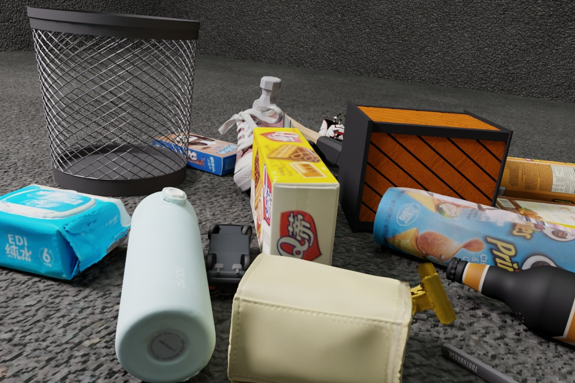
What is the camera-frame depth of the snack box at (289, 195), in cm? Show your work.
Edge pixels: (297, 128), (293, 257)
Physical span across the view ~ 14.4 cm
Span in pixels = sqrt((297 - 293)**2 + (257 - 128)**2) = 129 px
Focal length ~ 490 px
Distance = focal length * physical span / span in pixels = 490 * 14.4 / 129 = 54.7 cm
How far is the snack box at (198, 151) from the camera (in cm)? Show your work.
Edge pixels: (152, 141), (235, 162)
Physical span across the view ~ 14.5 cm
Span in pixels = sqrt((235 - 152)**2 + (162 - 141)**2) = 86 px
Distance = focal length * physical span / span in pixels = 490 * 14.5 / 86 = 82.6 cm
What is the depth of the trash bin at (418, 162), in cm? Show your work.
Edge pixels: (337, 163), (505, 162)
Physical span across the view ~ 22.4 cm
Span in pixels = sqrt((505 - 337)**2 + (163 - 162)**2) = 168 px
Distance = focal length * physical span / span in pixels = 490 * 22.4 / 168 = 65.3 cm
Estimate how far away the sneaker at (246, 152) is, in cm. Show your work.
Edge pixels: (277, 106), (236, 184)
Physical span across the view ~ 13.7 cm
Span in pixels = sqrt((277 - 236)**2 + (184 - 106)**2) = 88 px
Distance = focal length * physical span / span in pixels = 490 * 13.7 / 88 = 76.3 cm
